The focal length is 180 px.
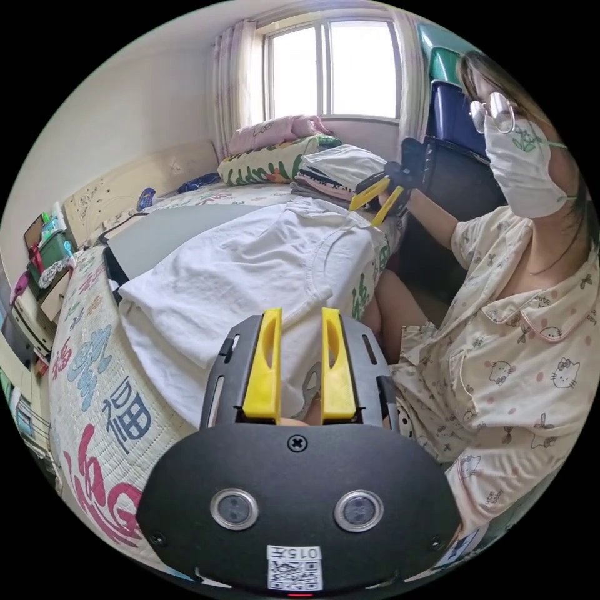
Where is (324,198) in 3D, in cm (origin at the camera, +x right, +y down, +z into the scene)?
(9.2, -45.0, 65.0)

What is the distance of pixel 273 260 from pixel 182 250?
0.673 ft

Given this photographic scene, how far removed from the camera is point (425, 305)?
0.916 metres

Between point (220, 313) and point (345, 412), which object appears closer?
point (345, 412)

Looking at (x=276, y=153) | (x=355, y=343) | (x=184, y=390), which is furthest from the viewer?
(x=276, y=153)

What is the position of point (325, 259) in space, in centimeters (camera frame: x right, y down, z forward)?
(4.0, -8.2, 29.5)

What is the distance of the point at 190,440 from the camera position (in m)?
0.042

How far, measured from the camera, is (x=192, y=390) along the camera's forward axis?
0.152m

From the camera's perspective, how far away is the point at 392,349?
21.90 inches

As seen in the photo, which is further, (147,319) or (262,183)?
(262,183)

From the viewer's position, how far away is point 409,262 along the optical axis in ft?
3.287

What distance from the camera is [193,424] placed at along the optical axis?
0.130 m

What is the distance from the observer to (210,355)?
16.5 cm

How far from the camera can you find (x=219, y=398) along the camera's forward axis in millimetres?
63

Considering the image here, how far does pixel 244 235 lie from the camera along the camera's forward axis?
0.356 meters

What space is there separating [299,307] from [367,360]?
0.145m

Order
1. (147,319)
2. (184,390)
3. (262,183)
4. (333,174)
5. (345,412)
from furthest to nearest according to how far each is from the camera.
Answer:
(262,183) → (333,174) → (147,319) → (184,390) → (345,412)

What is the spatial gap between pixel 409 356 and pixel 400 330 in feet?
0.316

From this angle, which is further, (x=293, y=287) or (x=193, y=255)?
(x=193, y=255)

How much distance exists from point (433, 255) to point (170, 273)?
3.911 feet

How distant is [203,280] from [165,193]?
7.668 ft

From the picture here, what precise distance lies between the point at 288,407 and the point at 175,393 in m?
0.126

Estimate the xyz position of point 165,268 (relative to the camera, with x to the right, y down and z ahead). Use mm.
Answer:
(-269, -75, 278)
